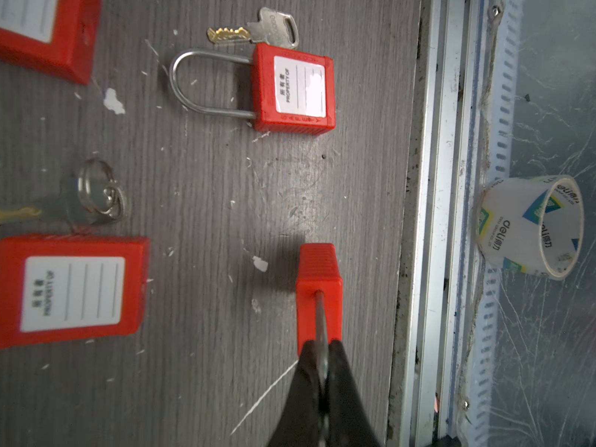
Out of the point at (441, 418) and the point at (154, 110), which is closer in? Answer in a sentence.
The point at (441, 418) and the point at (154, 110) differ in depth, and the closer of them is the point at (154, 110).
Out of the point at (374, 74) and the point at (455, 277), which is closer in? Answer in a sentence.
The point at (374, 74) and the point at (455, 277) differ in depth, and the closer of them is the point at (374, 74).
Out of the point at (25, 297) and the point at (239, 197), which is closer in? Answer in a sentence.
The point at (25, 297) and the point at (239, 197) differ in depth, and the closer of them is the point at (25, 297).
Depth to the point at (118, 22), please. Answer in a sentence.
The depth of the point at (118, 22) is 0.123 metres.
